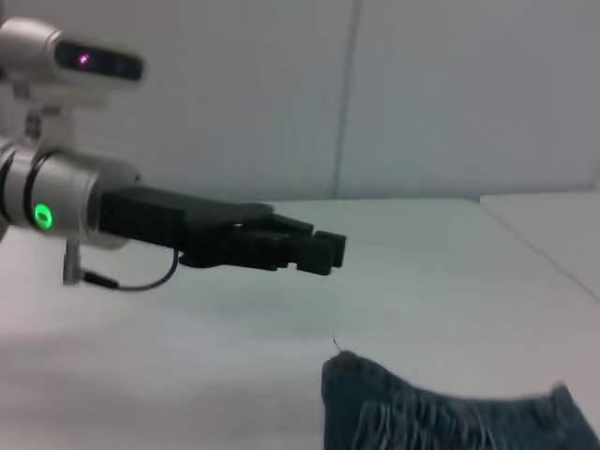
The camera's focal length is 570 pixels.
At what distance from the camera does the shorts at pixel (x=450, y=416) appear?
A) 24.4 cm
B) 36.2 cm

B)

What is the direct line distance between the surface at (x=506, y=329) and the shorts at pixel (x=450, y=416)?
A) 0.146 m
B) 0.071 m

A)

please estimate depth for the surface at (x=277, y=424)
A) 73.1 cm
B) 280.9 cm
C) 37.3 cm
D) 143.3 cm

C)

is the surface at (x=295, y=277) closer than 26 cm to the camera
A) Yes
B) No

B)

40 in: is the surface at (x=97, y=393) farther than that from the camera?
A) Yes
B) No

B)

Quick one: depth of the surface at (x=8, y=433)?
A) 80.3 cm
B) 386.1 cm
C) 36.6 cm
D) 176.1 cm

C)

